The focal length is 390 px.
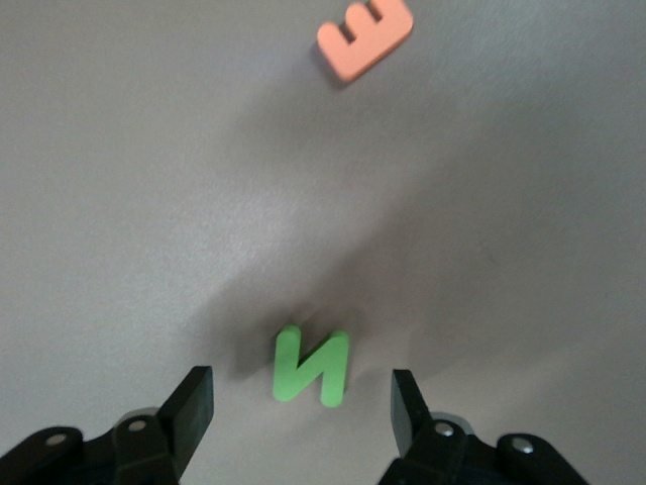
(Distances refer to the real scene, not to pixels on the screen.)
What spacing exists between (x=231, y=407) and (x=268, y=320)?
0.148 feet

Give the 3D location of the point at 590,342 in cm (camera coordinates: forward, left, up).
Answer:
(16.2, -11.1, -4.0)

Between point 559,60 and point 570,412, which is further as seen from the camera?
point 570,412

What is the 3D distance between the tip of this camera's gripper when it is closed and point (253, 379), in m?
0.023

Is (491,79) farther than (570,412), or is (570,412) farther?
(570,412)

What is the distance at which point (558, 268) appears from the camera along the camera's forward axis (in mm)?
158

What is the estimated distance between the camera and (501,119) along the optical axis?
14.9 centimetres

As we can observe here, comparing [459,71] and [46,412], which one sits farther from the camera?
[46,412]

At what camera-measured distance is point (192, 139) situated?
15.5 centimetres

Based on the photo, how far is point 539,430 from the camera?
0.170 m

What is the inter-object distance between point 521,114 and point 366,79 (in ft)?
0.199

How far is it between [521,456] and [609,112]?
0.129 metres

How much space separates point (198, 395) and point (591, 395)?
162mm

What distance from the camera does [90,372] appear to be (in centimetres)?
17.4

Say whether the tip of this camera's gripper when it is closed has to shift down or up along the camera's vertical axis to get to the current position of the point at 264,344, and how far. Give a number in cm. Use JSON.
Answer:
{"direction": "up", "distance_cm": 2.0}

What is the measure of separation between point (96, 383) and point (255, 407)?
7.3cm

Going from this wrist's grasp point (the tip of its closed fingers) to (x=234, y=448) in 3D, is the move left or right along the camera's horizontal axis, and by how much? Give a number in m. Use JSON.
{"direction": "left", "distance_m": 0.032}

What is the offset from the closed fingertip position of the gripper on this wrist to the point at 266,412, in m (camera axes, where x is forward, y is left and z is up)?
(0.010, 0.016, -0.012)

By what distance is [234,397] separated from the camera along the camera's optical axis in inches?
6.84

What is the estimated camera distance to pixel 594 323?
0.161 meters

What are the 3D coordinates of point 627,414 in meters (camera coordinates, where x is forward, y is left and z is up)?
(0.167, -0.129, -0.072)

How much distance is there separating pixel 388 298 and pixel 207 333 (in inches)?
3.11

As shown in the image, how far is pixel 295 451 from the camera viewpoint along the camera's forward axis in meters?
0.177

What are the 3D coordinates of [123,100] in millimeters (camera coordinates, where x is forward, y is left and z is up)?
(153, 80, 58)

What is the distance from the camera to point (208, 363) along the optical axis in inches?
6.75
